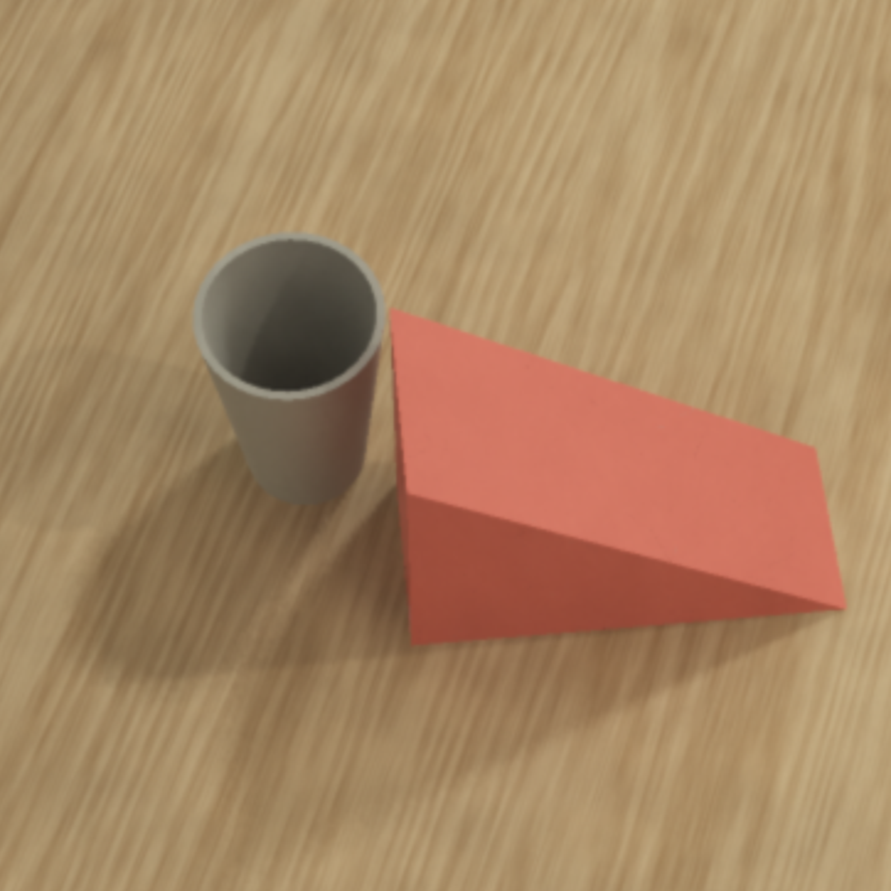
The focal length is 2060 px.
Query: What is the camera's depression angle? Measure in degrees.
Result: 64°.
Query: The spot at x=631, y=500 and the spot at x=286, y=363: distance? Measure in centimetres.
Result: 15.4 centimetres.
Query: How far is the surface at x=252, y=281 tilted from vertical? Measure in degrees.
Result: 6°.
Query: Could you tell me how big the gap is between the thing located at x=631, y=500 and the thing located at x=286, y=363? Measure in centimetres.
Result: 0.5 centimetres.
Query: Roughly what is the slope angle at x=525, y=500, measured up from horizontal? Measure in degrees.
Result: 39°.
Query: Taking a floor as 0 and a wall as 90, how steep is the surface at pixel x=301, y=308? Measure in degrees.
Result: 85°.
